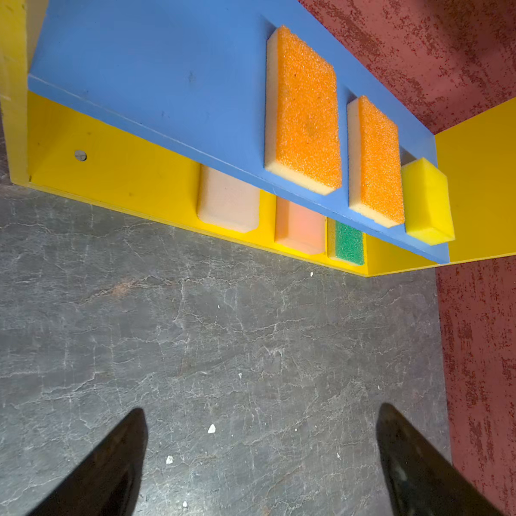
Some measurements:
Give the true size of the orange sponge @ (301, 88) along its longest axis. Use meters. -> 0.119 m
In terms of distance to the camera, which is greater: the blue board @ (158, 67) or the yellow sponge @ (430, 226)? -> the yellow sponge
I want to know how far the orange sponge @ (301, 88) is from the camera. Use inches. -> 9.3 in
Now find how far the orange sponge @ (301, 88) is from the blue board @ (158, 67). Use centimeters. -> 11.3 cm
